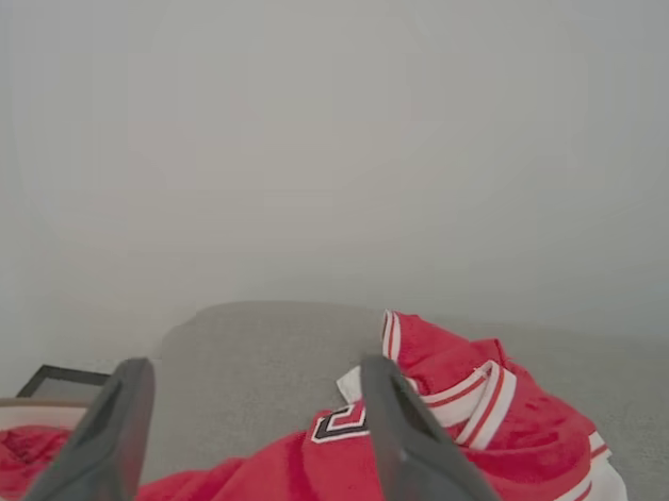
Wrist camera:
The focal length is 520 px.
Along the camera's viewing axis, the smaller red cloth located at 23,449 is 621 millimetres out.
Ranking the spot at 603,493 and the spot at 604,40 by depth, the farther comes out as the spot at 604,40.
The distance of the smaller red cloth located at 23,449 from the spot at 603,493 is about 663 millimetres.
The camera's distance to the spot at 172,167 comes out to 661 millimetres.
